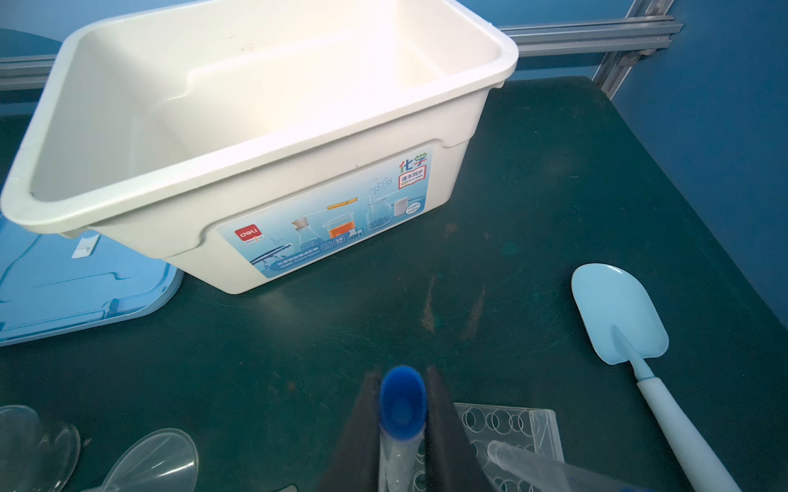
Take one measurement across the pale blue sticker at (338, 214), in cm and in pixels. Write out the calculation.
True size ~ 18.1 cm
Endpoints: (240, 253), (428, 180)
Apparent size = sqrt((428 - 240)**2 + (253 - 180)**2) = 202 px
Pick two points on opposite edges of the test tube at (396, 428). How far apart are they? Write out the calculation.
True size ~ 1.1 cm
Endpoints: (380, 428), (424, 429)
Apparent size = sqrt((424 - 380)**2 + (429 - 428)**2) = 44 px
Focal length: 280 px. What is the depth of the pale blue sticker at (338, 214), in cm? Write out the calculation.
Distance = focal length * true size / apparent size = 280 * 18.1 / 202 = 25.1 cm
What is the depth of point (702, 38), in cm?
36.0
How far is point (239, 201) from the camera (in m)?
0.187
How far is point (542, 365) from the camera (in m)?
0.251
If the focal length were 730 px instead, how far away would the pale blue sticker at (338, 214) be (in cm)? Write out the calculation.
Distance = focal length * true size / apparent size = 730 * 18.1 / 202 = 65.4 cm
